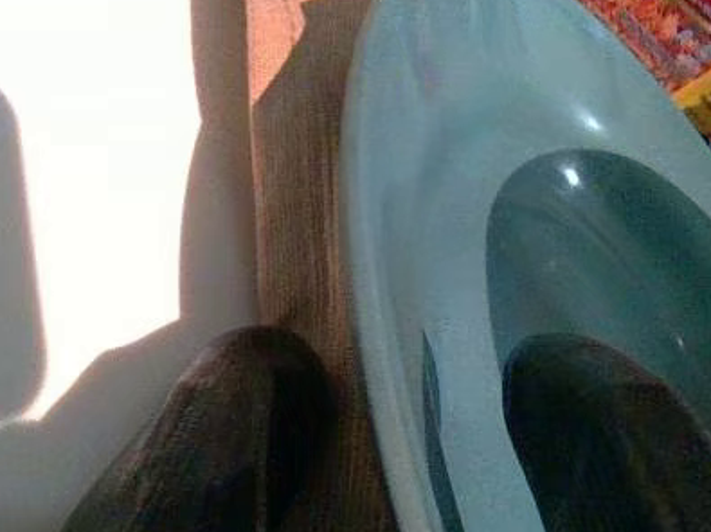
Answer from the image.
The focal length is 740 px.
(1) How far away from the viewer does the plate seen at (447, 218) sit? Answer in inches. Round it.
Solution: 5 in.
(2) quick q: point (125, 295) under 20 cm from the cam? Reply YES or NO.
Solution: YES.
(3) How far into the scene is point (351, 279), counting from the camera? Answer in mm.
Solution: 84 mm.
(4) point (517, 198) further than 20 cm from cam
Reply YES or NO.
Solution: NO.
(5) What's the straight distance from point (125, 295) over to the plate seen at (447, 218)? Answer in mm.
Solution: 66 mm.
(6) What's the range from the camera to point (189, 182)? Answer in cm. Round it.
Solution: 11 cm.
